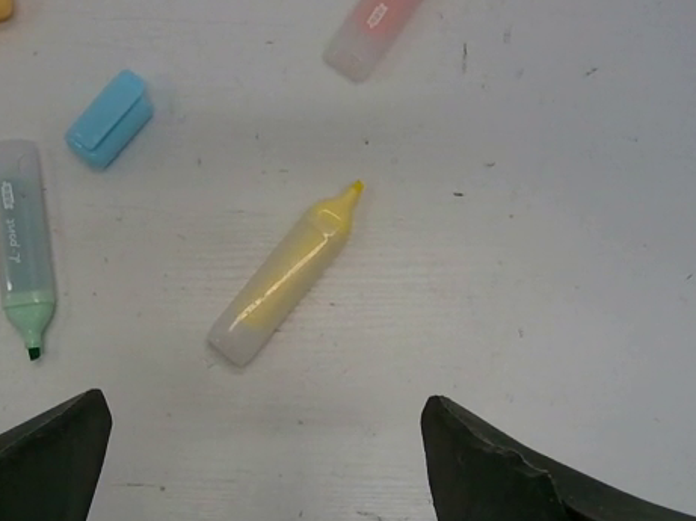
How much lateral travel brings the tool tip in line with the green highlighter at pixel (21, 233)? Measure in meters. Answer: Left: 0.118 meters.
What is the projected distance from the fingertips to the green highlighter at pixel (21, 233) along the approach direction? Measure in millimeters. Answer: Roughly 129 millimeters.
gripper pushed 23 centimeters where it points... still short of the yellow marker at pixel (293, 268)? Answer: Nope.
